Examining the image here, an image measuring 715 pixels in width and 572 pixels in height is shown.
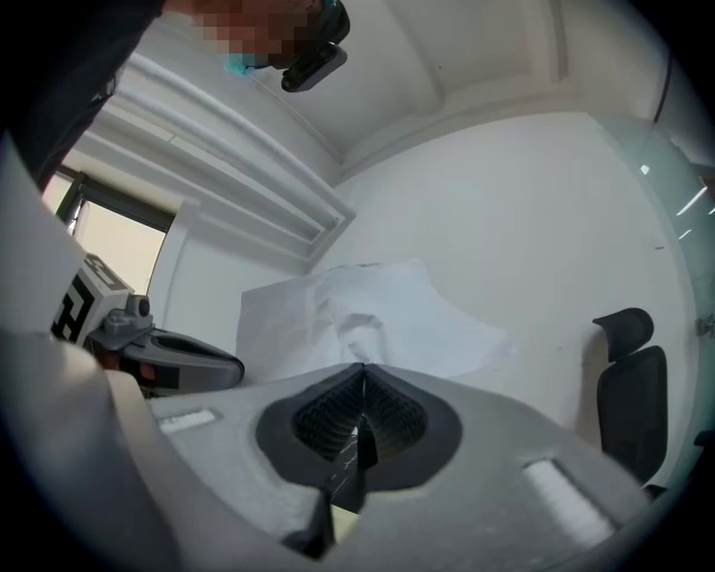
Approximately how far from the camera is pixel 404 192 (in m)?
1.06

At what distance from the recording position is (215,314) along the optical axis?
86.5 centimetres

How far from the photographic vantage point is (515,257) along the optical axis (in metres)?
0.58

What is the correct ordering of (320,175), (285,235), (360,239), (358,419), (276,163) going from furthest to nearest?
1. (320,175)
2. (285,235)
3. (360,239)
4. (276,163)
5. (358,419)

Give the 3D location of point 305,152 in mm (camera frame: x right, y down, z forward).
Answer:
(-570, -1414, 1511)

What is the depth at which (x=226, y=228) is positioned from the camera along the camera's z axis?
969mm

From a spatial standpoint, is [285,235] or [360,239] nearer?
[360,239]

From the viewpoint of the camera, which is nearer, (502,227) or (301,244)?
(502,227)

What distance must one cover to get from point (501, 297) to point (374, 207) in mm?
997

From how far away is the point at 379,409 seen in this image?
0.303 ft

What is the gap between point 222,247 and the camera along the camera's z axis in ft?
3.12

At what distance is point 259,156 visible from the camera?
74.8cm

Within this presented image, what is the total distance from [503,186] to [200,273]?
182.4cm

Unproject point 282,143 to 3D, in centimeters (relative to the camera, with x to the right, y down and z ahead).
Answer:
(-74.2, -136.4, 128.3)

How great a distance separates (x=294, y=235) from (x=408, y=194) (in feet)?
3.26

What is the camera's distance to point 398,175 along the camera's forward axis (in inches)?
45.22

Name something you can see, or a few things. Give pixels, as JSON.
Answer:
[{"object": "sheet", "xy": [368, 313]}]

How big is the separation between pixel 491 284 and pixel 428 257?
33.2 centimetres
